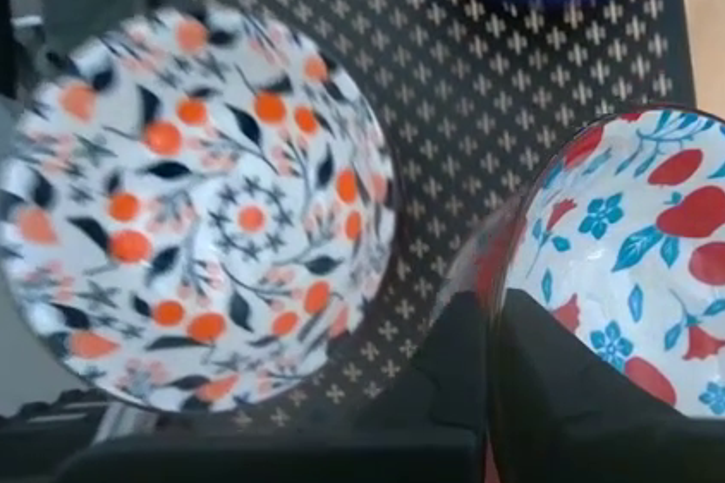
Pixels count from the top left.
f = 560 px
[INFO] the floral mini bowl at <198, 200> breadth: 11.8 cm.
[INFO] camera-to-floral mini bowl at <198, 200> distance: 20.7 cm.
